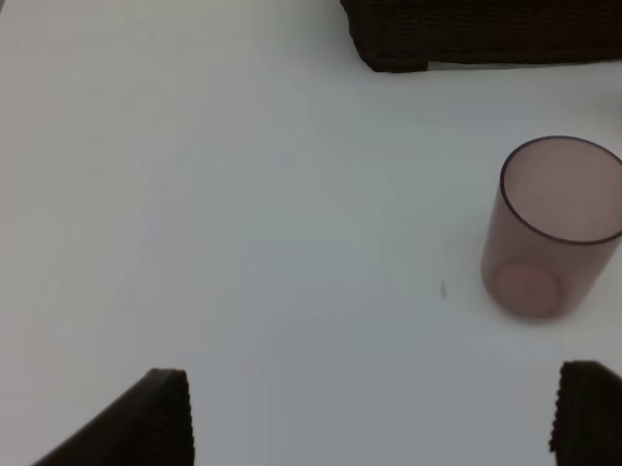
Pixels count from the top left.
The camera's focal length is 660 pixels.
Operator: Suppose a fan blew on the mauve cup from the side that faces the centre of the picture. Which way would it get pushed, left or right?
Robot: Right.
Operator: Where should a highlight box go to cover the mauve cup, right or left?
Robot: Right.
